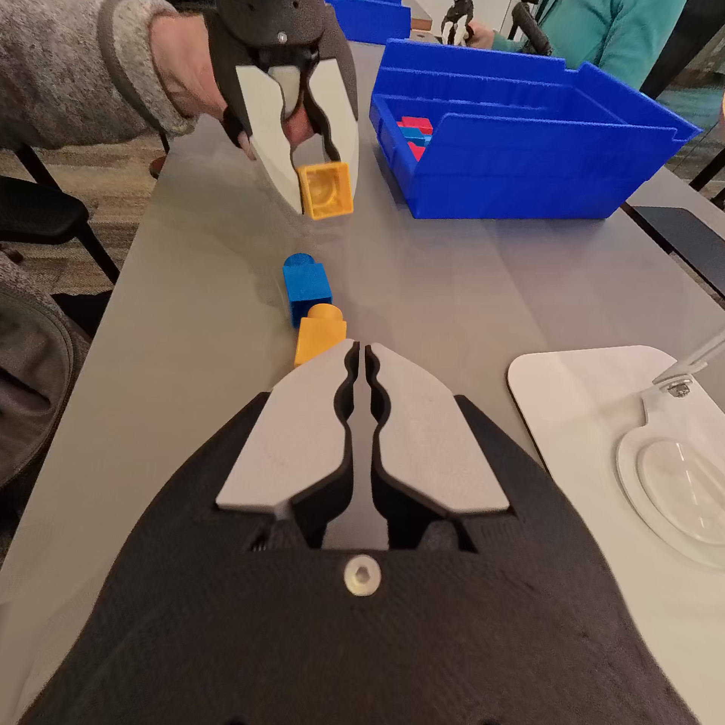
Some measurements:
How far back from the lens is the white base plate seen at (569, 392)?
It's about 9.2 in away.
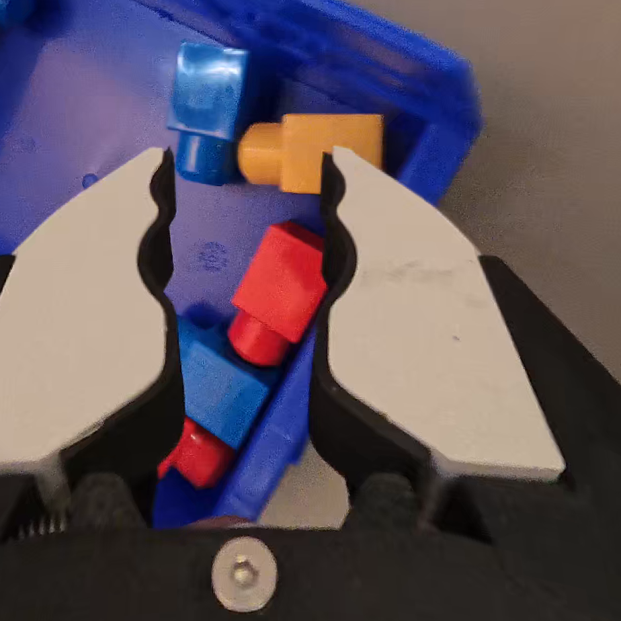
How far back from the lens is the spot at (535, 536)?
It's about 2.5 in away.
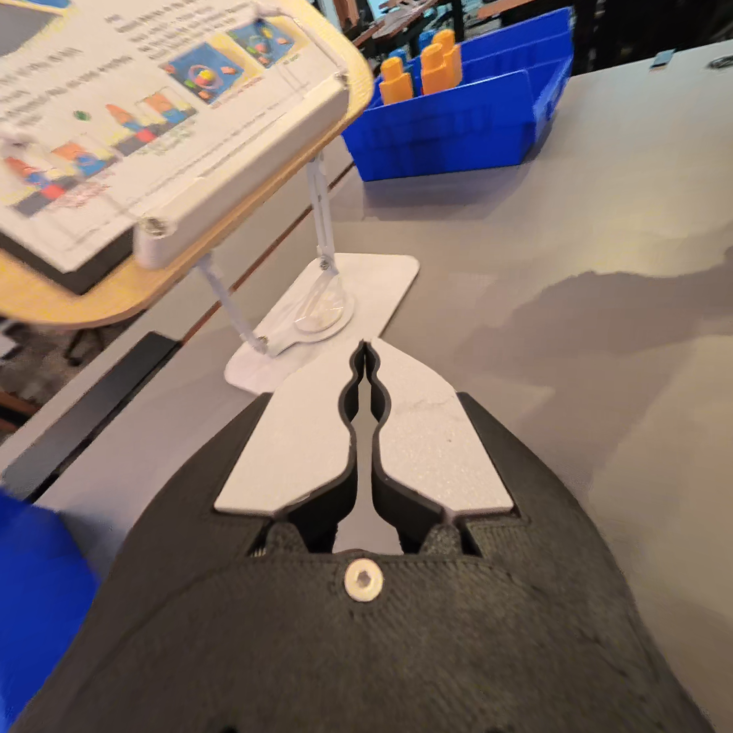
How far back from the lens is the plain grey table seen at (514, 245)?
It's about 12.9 in away.
